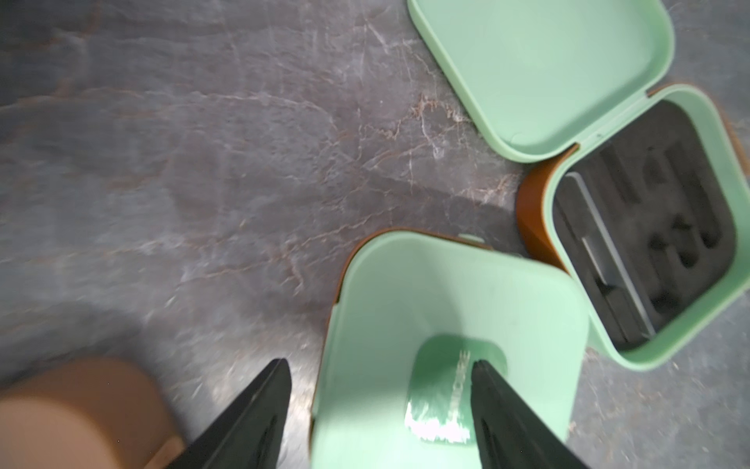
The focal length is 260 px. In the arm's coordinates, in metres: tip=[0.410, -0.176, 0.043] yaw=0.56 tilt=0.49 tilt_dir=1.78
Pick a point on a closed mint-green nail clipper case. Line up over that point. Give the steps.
Closed mint-green nail clipper case: at (446, 299)
Where the gripper would land: (375, 372)
Gap right in the picture ≈ 0.028 m
Gap up in the picture ≈ 0.024 m
Picture right, in the arm's axes = (cos(yaw), sin(yaw)) = (cos(0.56), sin(0.56)) = (0.847, 0.531)
Picture up, in the arm's axes = (-sin(yaw), cos(yaw)) = (-0.531, 0.847)
Move = gap right · picture right + gap up · picture up = 0.028 · (0.847, 0.531) + 0.024 · (-0.531, 0.847) = (0.011, 0.035) m
New position = tip + move = (0.410, -0.176) + (0.011, 0.035) = (0.421, -0.141) m
Length of the move = √(0.011² + 0.035²) = 0.037 m
Lined up already (within 0.02 m)? 0.037 ≥ 0.02, so no
